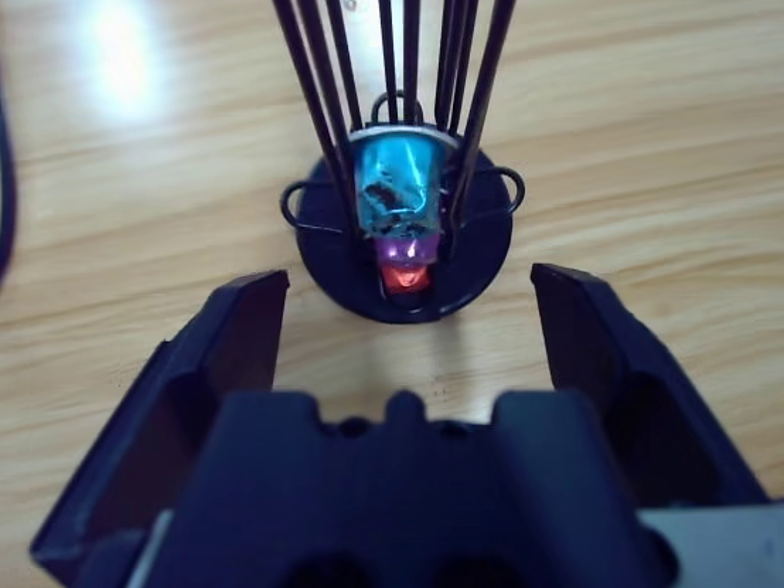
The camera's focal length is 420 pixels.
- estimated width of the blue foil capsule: 2.4 centimeters.
